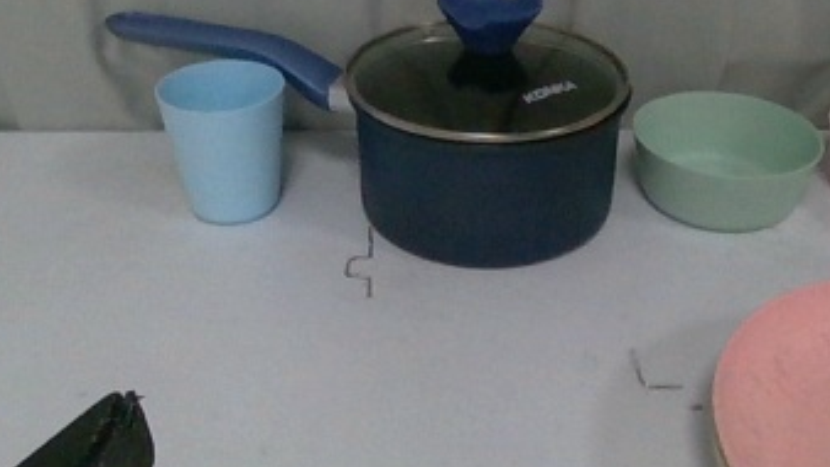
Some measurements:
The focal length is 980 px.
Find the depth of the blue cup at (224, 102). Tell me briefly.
Measured from the camera, the blue cup at (224, 102) is 0.614 metres away.
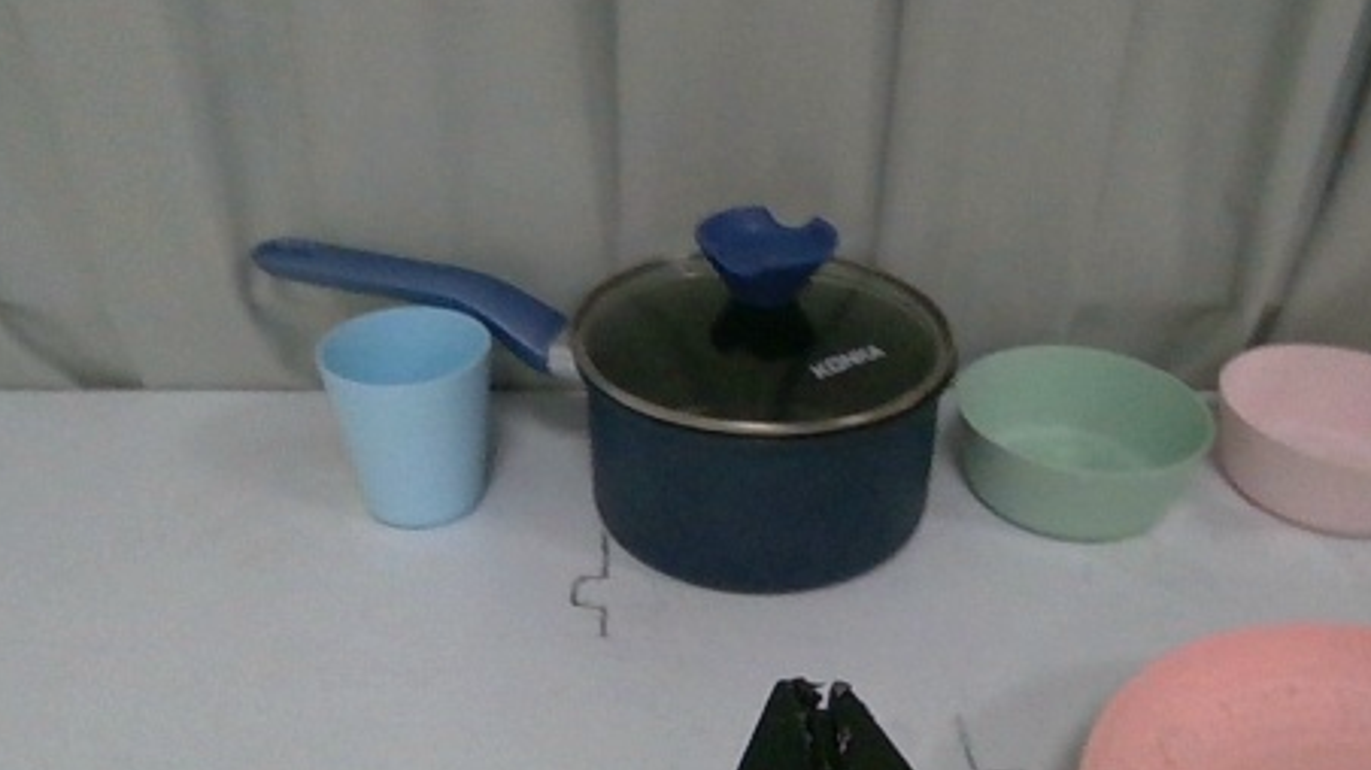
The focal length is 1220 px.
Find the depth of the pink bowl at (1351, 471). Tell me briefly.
Measured from the camera, the pink bowl at (1351, 471) is 0.537 metres away.
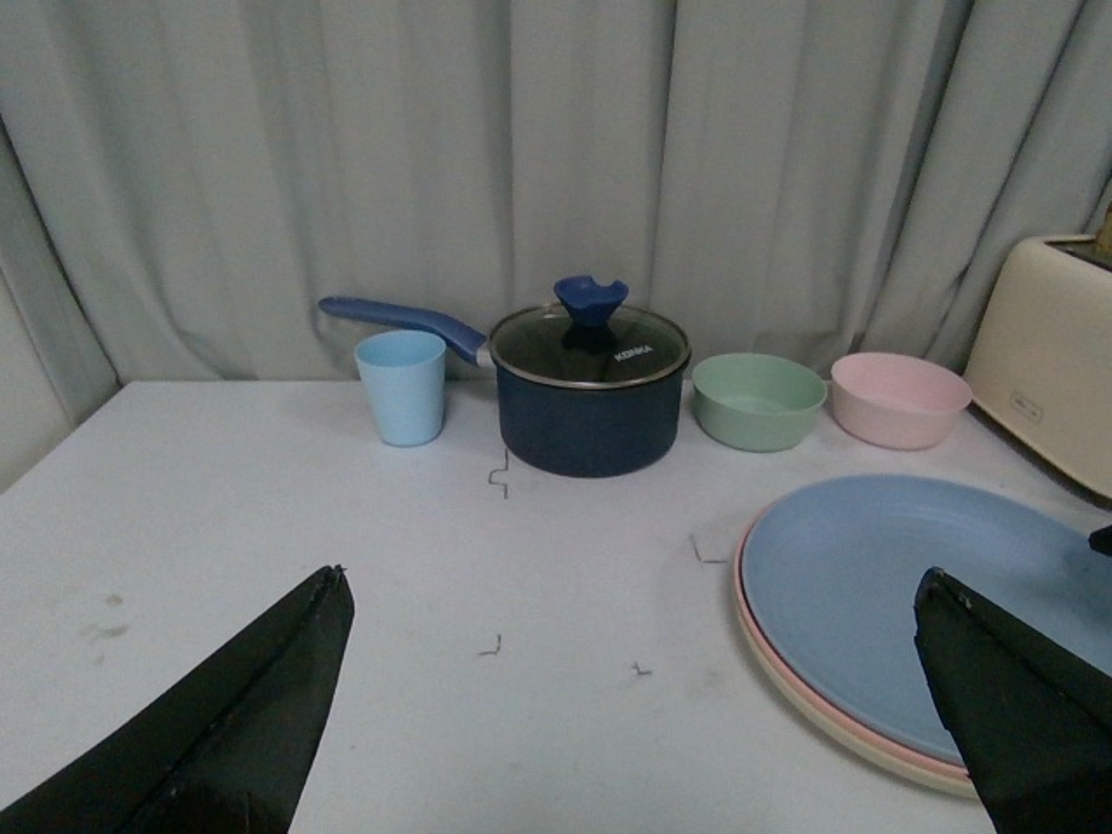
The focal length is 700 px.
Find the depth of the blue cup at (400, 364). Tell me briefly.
Measured from the camera, the blue cup at (400, 364) is 0.612 metres away.
